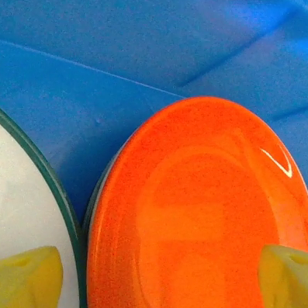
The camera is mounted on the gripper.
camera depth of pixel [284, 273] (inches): 3.0
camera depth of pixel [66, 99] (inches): 6.0
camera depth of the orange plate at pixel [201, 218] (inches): 6.2
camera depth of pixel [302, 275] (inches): 2.8
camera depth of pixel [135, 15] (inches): 4.8
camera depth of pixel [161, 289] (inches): 5.3
